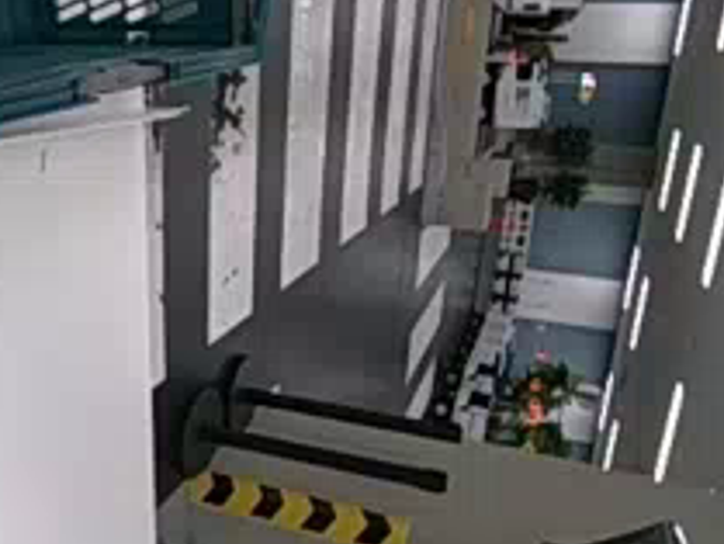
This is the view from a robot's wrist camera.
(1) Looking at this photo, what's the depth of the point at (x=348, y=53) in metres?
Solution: 3.89
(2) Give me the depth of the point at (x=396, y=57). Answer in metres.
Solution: 4.92
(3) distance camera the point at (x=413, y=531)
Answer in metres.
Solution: 2.56
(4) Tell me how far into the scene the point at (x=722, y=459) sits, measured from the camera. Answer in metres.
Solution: 6.53
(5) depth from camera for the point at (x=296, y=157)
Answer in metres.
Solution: 3.33
